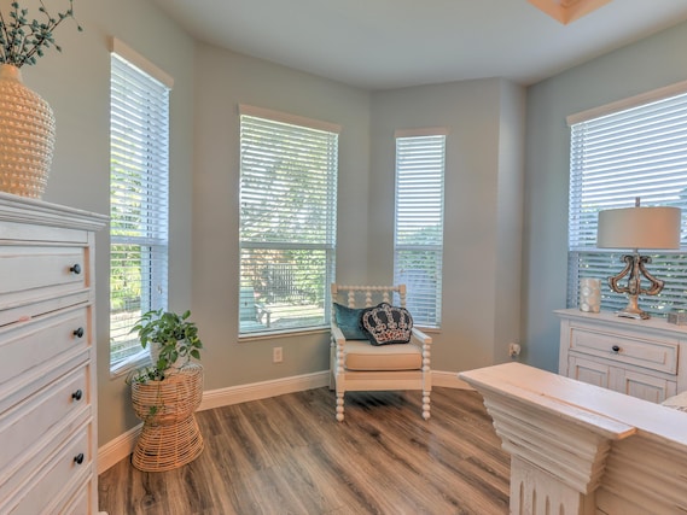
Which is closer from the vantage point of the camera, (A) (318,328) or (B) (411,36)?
(B) (411,36)

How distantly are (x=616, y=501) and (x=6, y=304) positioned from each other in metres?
1.25

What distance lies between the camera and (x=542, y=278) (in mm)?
3100

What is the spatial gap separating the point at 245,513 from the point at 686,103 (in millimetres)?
3409

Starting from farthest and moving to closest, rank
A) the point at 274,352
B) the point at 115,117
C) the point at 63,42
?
the point at 274,352 > the point at 115,117 > the point at 63,42

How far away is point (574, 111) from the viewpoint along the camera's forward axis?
9.45 ft

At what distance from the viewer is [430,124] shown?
322 cm

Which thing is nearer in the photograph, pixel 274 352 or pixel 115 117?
pixel 115 117

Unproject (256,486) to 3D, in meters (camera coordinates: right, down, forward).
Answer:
(-0.44, 1.16, 1.79)

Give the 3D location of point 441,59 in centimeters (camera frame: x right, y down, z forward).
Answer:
(75, -152, 278)

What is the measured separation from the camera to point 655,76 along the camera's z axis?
2440mm

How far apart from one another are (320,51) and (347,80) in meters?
0.51

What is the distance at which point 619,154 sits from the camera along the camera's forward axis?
2622 mm

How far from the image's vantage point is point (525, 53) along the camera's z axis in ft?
8.84

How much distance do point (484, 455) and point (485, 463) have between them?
87mm

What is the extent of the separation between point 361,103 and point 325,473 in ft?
9.67

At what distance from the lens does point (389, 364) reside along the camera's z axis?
8.32 ft

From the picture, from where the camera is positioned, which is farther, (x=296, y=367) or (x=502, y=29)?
(x=296, y=367)

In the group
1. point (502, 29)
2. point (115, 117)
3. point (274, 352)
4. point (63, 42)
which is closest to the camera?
point (63, 42)

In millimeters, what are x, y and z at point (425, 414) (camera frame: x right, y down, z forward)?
(574, 1109, 2549)

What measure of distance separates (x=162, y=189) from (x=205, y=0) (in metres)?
1.16

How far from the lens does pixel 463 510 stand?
1670 millimetres

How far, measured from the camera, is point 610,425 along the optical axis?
50 cm
